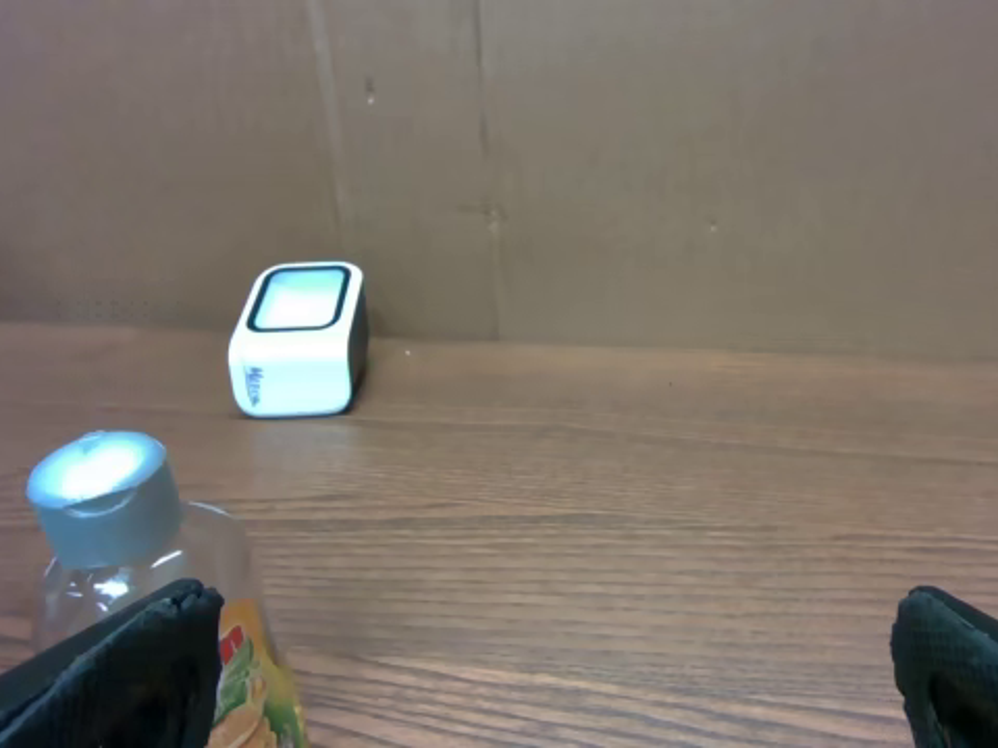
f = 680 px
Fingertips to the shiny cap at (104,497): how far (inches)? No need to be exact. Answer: ~6 inches
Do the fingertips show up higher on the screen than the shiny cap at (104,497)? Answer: no
